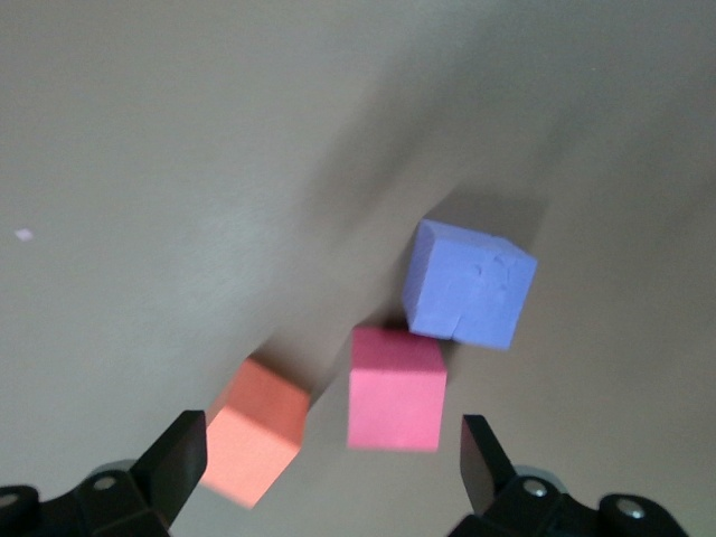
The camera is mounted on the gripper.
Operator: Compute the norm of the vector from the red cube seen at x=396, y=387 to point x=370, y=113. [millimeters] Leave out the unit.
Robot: 176
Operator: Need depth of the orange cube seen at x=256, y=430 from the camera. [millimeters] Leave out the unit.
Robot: 280
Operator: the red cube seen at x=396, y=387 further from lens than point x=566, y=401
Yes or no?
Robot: no
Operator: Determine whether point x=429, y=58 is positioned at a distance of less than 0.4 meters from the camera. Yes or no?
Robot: yes
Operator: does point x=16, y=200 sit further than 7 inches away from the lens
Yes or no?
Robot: yes
